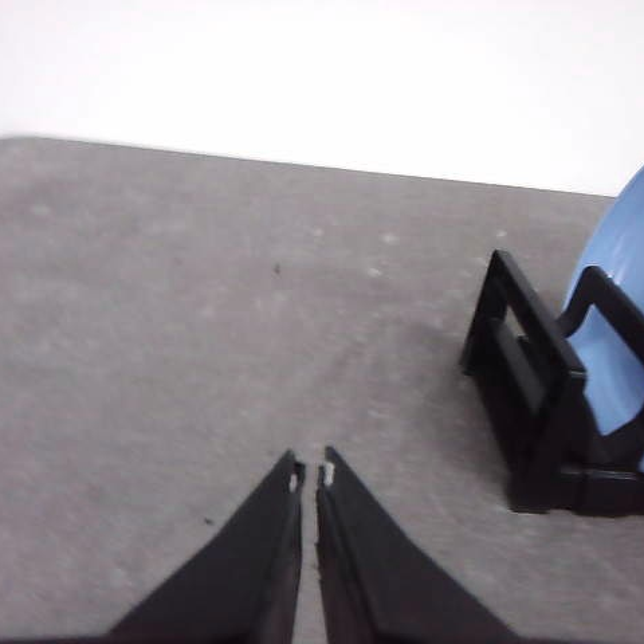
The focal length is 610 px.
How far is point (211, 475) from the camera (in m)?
0.281
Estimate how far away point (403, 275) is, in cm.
48.3
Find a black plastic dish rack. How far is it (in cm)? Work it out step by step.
Pixel: (529, 374)
Endpoints: (587, 514), (601, 270)
Size in pixels = sqrt((601 - 587)^2 + (514 - 270)^2) = 244 px
Physical size: about 12.7 cm
Depth = focal length * physical size / size in pixels = 610 * 12.7 / 244 = 31.8 cm
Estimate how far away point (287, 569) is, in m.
0.093
